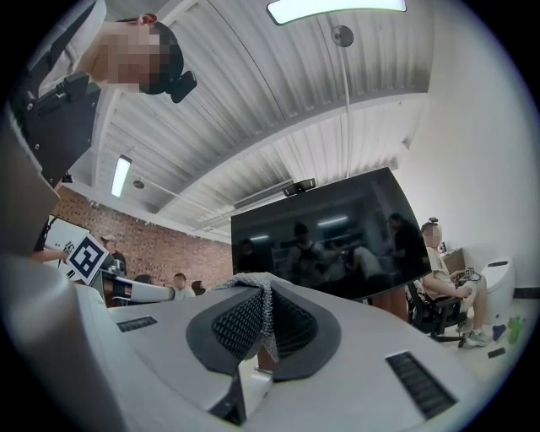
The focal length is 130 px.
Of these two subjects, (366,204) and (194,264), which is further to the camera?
(194,264)

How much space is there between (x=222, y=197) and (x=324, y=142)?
240.8 cm

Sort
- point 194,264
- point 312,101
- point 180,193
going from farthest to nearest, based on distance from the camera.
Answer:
point 194,264 > point 180,193 > point 312,101

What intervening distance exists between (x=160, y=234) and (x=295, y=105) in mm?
3899

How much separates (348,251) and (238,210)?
8.585ft

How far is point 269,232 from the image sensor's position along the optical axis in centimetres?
88.0

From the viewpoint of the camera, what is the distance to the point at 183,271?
2.875 m

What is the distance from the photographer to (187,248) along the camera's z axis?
3237 mm

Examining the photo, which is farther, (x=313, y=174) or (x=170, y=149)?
(x=313, y=174)

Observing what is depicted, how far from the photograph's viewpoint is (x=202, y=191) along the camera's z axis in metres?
2.540

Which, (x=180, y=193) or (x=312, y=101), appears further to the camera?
(x=180, y=193)

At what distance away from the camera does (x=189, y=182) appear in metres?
2.069

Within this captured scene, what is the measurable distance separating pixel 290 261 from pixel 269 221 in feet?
1.028

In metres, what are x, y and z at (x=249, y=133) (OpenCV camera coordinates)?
(-0.300, -1.126, 1.597)

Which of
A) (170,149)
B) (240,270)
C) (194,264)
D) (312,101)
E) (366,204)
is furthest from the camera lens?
(194,264)

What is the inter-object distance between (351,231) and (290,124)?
56.89 inches

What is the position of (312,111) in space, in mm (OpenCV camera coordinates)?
(532, -1298, 1313)

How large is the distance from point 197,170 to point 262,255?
1.993 metres

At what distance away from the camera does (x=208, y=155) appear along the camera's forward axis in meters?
1.795

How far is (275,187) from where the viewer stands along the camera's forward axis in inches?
97.53

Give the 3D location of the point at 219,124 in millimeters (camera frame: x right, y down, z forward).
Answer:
(-666, -1172, 1394)

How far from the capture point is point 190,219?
3479 mm

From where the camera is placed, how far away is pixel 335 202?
0.761 meters
